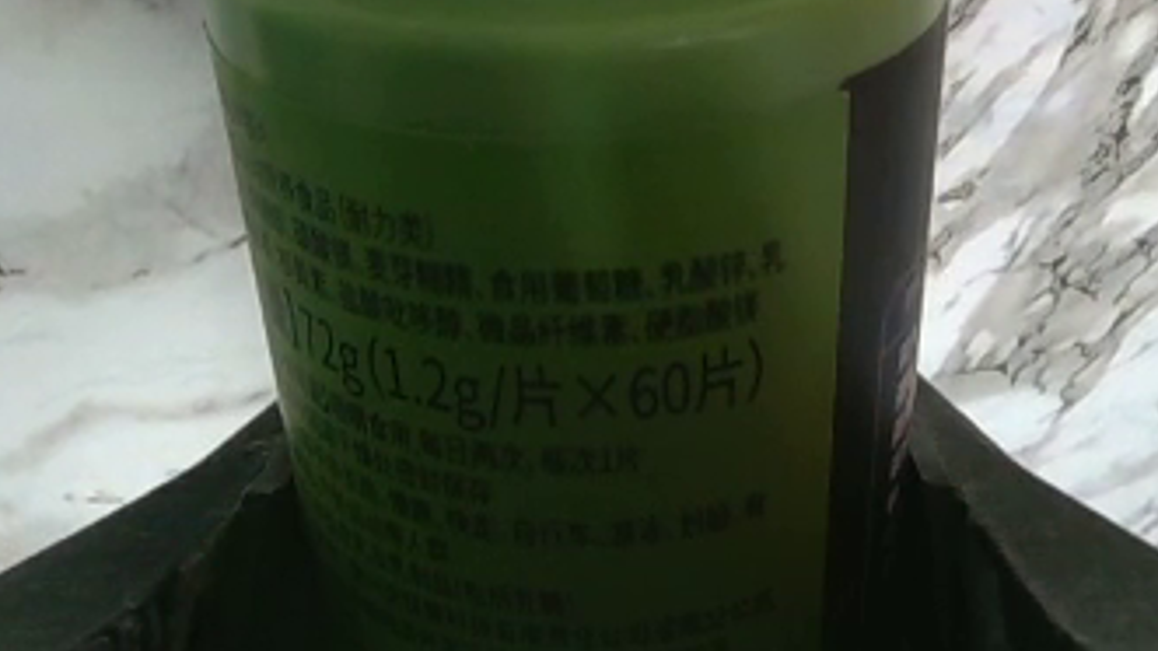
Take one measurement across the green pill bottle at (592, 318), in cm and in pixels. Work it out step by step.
Actual size: about 4.4 cm
Endpoints: (272, 326), (919, 311)
Size in pixels = sqrt((919 - 272)^2 + (326 - 311)^2) = 647 px
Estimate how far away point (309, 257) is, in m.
0.08
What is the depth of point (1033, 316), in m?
0.28
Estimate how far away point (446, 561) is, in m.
0.09
